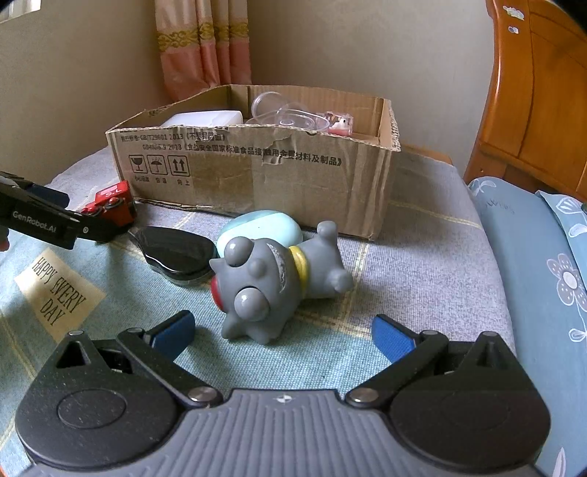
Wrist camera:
Of the point at 81,187 and the pale blue egg-shaped case at 264,228, the camera is farther from the point at 81,187.
The grey toy animal at 272,283 sits thirteen centimetres from the camera.
In camera coordinates, the point at 170,209 has a depth of twenty-four centimetres.
Straight-line distance, the grey toy animal at 272,283 to the point at 470,260: eighteen centimetres.
The range from the camera to the point at 470,260 is nineteen centimetres.
Comparing the point at 354,461 with the point at 203,110, the object at greater depth is the point at 203,110.
